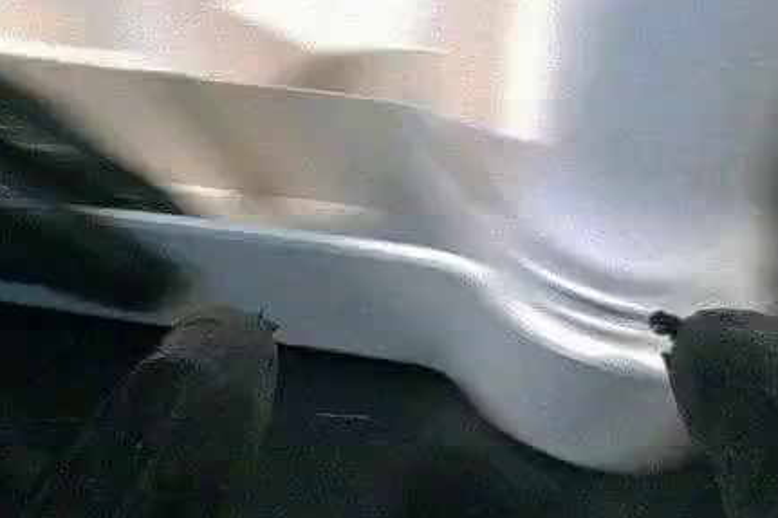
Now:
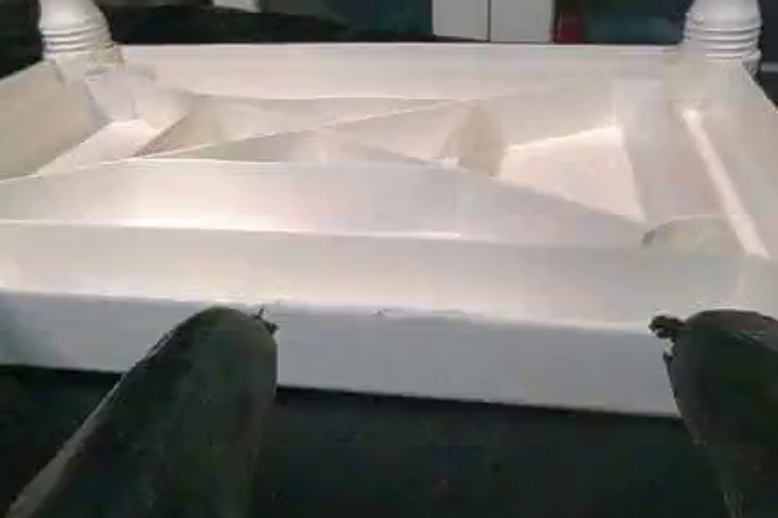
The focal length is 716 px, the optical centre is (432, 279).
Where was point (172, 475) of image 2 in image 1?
on the gripper
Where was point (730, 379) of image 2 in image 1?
on the gripper
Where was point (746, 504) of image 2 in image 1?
on the gripper
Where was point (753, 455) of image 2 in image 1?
on the gripper
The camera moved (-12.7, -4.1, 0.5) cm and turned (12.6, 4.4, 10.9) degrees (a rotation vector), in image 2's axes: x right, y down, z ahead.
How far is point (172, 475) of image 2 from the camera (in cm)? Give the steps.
Match in image 1: it moves with the camera, so can't triangulate
Estimated depth ≈ 7.3 cm
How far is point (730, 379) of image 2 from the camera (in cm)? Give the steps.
Match in image 1: it moves with the camera, so can't triangulate
Estimated depth ≈ 8.9 cm
